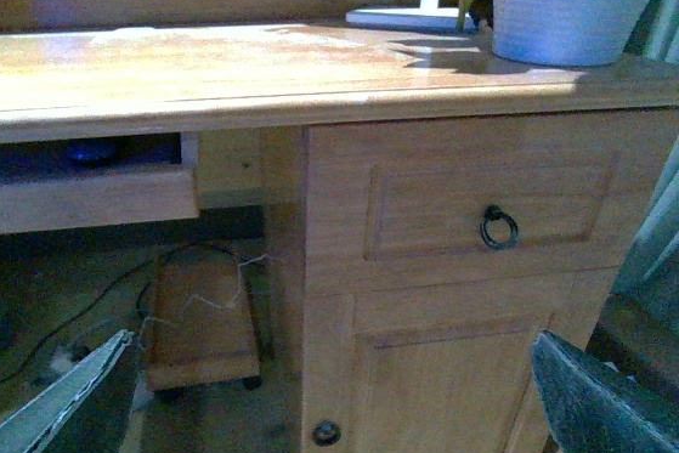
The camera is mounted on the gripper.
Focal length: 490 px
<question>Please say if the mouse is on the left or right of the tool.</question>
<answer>Left</answer>
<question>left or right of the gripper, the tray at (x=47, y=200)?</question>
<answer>Left</answer>
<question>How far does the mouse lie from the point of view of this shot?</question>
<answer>About 42.3 cm</answer>
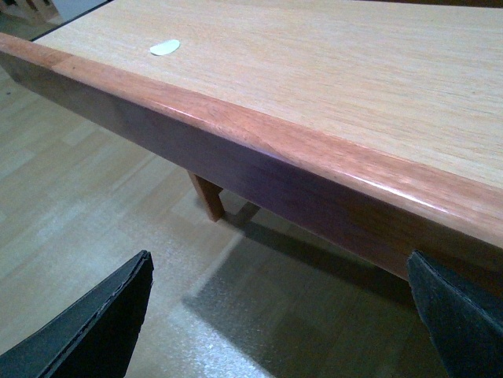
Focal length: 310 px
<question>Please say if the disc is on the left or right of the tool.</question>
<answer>Left</answer>
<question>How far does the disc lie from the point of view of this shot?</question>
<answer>About 25.4 cm</answer>
